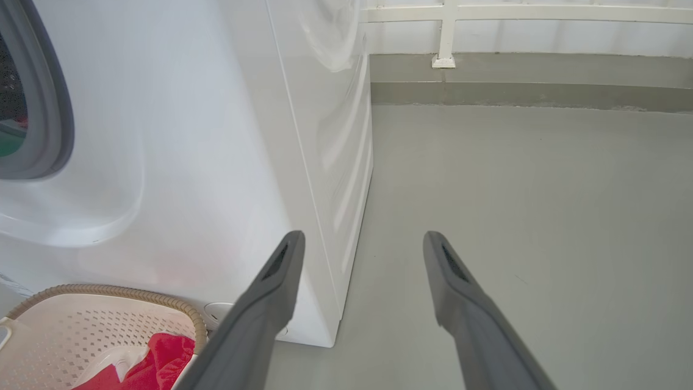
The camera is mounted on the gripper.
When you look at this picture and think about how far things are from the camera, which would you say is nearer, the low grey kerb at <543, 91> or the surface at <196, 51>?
surface at <196, 51>

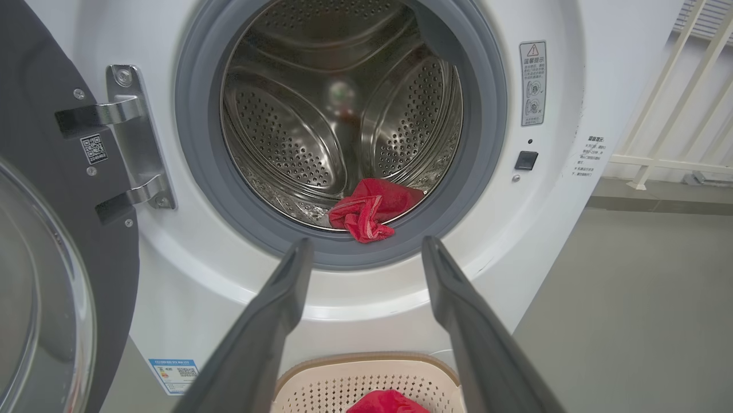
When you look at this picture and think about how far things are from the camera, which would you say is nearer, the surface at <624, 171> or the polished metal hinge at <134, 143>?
polished metal hinge at <134, 143>

